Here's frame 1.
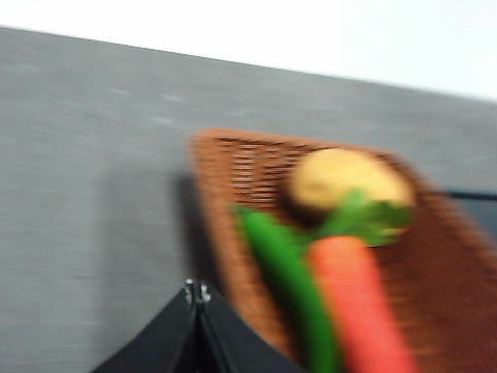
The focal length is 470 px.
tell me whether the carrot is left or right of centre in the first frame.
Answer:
right
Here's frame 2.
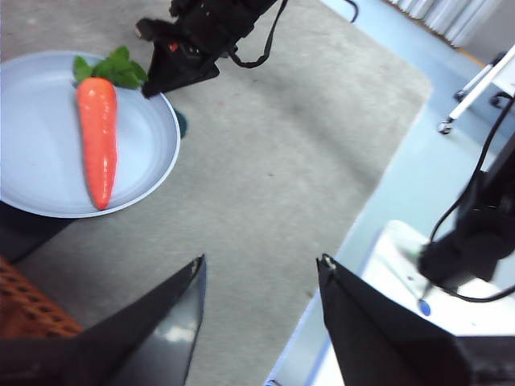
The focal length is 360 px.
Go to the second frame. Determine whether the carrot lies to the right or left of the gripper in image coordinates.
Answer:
left
